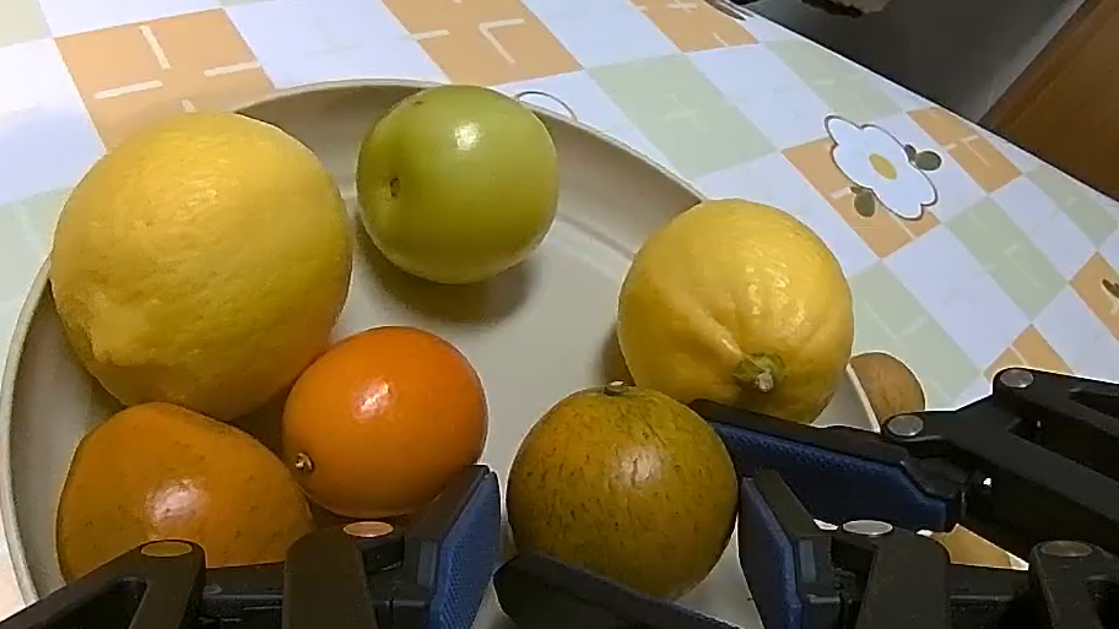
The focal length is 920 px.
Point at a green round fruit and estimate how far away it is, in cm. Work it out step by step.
Position in the image: (459, 186)
Endpoints: (355, 185), (560, 185)
Apparent size = 560 - 355 = 205 px
True size ≈ 4.6 cm
Depth = focal length * true size / apparent size = 920 * 4.6 / 205 = 20.6 cm
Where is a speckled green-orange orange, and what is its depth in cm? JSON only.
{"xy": [625, 493], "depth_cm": 14.2}
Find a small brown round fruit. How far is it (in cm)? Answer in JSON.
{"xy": [888, 385], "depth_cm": 24.2}
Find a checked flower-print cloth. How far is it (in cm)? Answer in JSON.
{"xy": [171, 58], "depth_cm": 22.9}
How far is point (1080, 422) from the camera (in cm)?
15.2
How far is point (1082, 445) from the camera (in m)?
0.151
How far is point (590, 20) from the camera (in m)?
0.333
